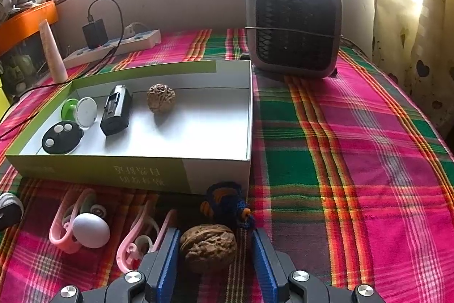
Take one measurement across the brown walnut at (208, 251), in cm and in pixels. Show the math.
True size: about 2.5 cm
Opposite edges: (204, 224), (212, 272)
Size in the image = sqrt((212 - 204)^2 + (272 - 224)^2) = 49 px
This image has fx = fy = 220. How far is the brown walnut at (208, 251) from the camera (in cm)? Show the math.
Distance = focal length * true size / size in the image = 220 * 2.5 / 49 = 11.2 cm
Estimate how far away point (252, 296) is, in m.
0.106
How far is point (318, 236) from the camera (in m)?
0.122
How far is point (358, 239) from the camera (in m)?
0.117
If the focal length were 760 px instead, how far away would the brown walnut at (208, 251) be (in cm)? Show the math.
Distance = focal length * true size / size in the image = 760 * 2.5 / 49 = 38.8 cm
